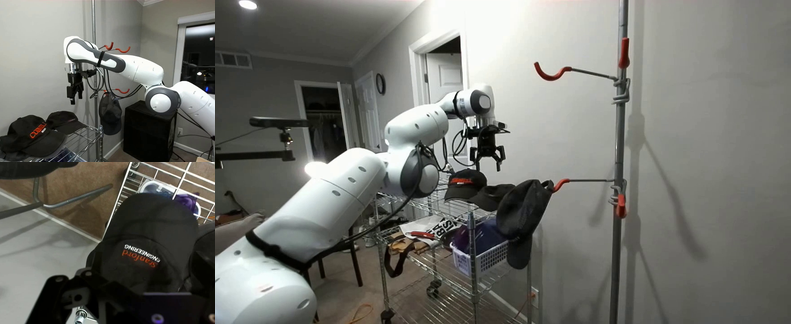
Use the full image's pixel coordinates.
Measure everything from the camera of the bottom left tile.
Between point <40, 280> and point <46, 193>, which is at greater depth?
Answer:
point <46, 193>
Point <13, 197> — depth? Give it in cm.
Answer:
128.7 cm
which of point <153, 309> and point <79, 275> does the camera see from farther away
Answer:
point <79, 275>
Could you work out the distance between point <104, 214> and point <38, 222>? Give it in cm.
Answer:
47.9 cm
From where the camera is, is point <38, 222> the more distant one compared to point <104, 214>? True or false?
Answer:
false
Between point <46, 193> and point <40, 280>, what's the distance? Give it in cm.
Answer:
84.7 cm
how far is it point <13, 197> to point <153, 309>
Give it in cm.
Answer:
146.1 cm
